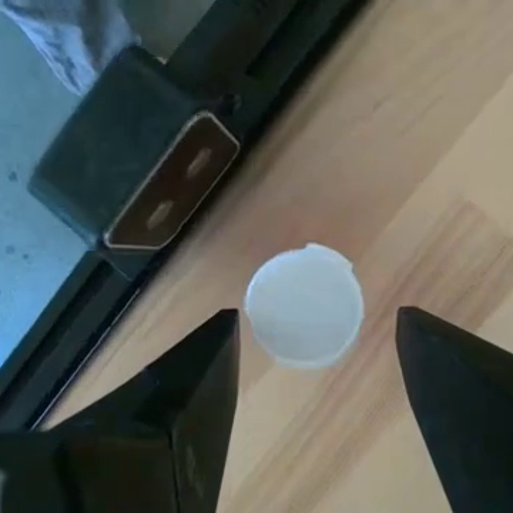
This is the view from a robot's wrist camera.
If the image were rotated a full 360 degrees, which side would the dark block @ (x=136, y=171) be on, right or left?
left
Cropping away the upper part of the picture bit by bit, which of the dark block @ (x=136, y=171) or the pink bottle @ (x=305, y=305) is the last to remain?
the pink bottle
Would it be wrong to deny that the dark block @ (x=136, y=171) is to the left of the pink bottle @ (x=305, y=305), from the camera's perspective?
yes
